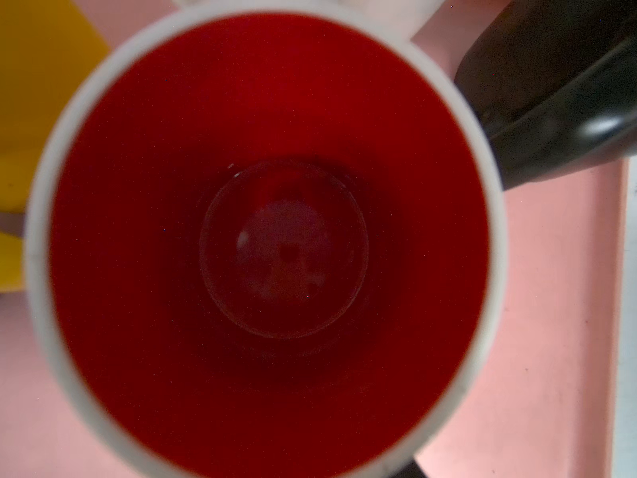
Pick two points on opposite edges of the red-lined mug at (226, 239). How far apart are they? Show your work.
True size ≈ 8.4 cm
Edges: (26, 239), (505, 239)
Apparent size = 505 - 26 = 479 px
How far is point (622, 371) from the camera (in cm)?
14.2
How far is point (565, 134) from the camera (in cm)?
6.7
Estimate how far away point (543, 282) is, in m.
0.138
